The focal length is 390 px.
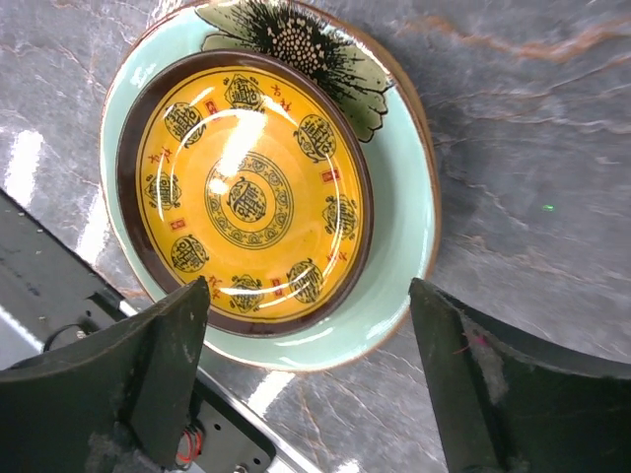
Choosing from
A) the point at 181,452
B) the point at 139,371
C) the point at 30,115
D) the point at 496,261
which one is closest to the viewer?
the point at 139,371

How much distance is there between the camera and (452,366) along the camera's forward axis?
0.107m

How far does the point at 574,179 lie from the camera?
6.96 inches

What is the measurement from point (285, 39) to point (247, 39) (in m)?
0.020

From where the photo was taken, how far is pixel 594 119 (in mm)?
168

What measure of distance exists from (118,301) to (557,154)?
31.7 centimetres

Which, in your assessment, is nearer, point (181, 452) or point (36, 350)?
point (181, 452)

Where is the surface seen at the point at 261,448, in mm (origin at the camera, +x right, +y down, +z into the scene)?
(-40, 162, 292)

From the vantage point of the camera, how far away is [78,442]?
0.068m

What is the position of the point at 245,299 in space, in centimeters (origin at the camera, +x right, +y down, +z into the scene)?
(-4.1, 3.6, 22.8)

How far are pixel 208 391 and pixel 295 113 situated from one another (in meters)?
0.229

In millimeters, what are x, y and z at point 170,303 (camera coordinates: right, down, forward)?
(-44, 20, 118)

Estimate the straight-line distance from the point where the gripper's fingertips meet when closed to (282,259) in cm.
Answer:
6.8

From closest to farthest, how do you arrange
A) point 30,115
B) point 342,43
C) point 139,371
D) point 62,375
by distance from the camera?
point 62,375
point 139,371
point 342,43
point 30,115

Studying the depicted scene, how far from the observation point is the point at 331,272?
20.0 centimetres

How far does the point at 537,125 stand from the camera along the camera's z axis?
0.176 meters

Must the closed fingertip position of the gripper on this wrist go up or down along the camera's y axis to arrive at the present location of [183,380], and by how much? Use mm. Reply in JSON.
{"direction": "down", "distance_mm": 25}

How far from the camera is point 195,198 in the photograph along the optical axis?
223 mm

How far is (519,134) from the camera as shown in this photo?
0.180 metres

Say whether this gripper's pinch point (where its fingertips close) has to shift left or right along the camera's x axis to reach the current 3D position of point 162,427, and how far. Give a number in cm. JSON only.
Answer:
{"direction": "left", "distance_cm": 3.9}

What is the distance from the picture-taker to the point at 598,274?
185 millimetres

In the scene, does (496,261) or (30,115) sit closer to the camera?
(496,261)

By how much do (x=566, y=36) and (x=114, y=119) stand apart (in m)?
0.227

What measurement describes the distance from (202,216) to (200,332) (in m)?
0.099

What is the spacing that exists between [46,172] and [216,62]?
202 millimetres

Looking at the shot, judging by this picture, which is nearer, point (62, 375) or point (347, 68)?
point (62, 375)

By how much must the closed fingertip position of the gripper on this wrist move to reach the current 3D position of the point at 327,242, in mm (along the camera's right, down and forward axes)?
(9, -18, 51)
